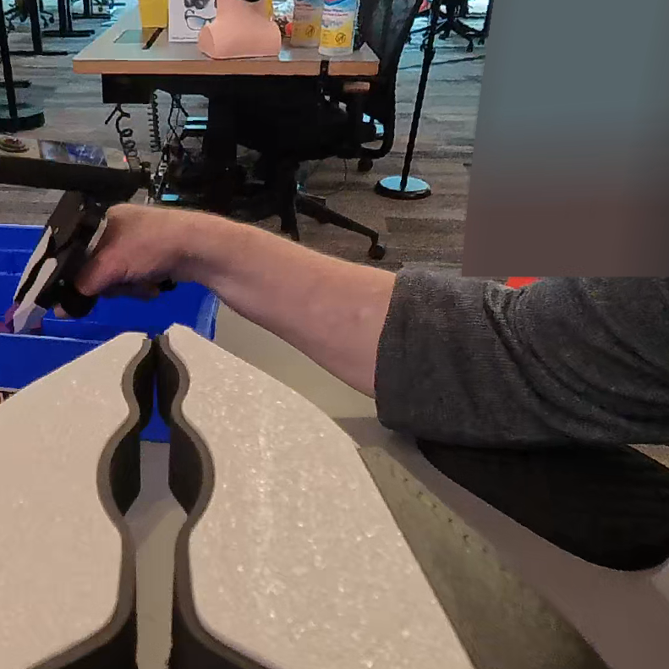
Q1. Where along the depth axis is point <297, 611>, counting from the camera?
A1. 0.071 m.

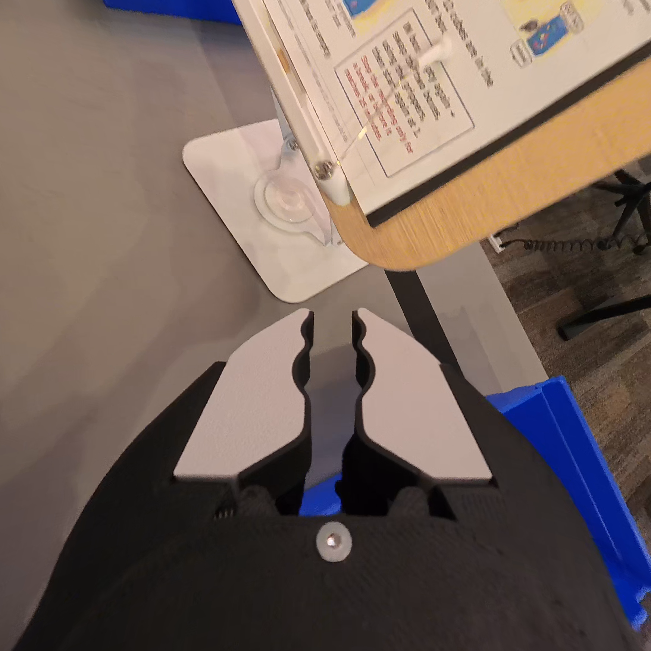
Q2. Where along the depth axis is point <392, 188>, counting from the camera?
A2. 0.182 m.

